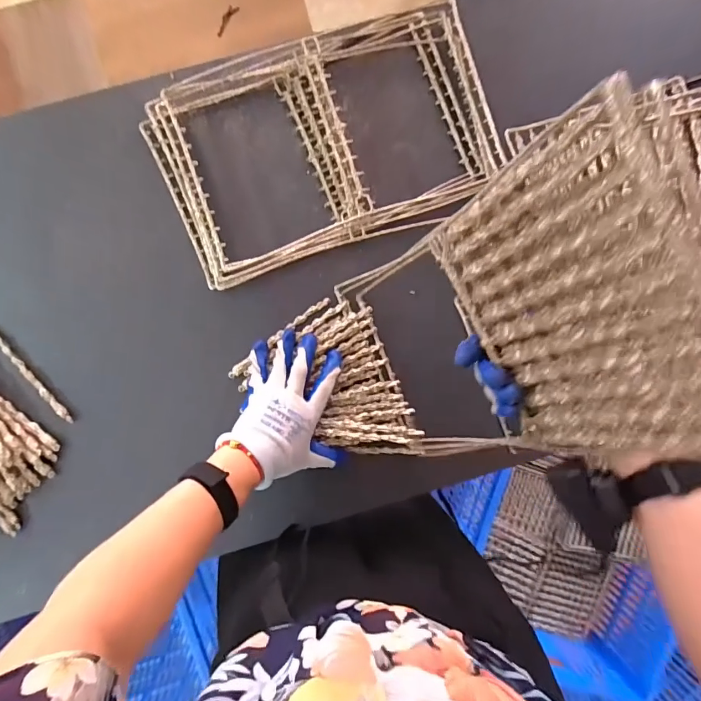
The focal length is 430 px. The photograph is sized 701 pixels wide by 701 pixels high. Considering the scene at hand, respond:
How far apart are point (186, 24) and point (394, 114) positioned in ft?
3.402

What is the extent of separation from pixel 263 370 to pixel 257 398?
0.037 m

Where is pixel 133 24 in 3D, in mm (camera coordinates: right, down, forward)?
(-589, -881, 1152)

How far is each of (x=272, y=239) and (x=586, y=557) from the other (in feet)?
3.501

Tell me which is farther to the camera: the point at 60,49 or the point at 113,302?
the point at 60,49

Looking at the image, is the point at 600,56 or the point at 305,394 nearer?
the point at 305,394

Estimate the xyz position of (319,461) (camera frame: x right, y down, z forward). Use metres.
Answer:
(-0.038, 0.131, 0.510)

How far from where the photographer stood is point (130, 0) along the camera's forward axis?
1.186 m

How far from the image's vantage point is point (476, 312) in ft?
1.273

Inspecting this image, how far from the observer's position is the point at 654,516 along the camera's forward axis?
12.87 inches

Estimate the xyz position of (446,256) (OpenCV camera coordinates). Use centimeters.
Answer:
(8.4, -8.3, 38.7)

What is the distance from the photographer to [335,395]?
526mm

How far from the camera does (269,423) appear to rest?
1.562ft

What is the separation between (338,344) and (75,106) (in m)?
0.405

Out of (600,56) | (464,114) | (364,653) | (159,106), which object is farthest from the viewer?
(600,56)

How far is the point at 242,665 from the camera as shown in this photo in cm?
25.6

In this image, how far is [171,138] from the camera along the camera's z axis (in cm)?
49.1

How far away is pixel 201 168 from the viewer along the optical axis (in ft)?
1.739

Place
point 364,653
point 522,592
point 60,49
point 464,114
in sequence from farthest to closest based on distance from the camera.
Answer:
point 60,49 → point 522,592 → point 464,114 → point 364,653

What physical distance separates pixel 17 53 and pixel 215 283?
121.5 cm

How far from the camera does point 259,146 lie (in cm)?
53.6

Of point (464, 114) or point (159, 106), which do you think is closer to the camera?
point (159, 106)

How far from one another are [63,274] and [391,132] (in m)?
0.447
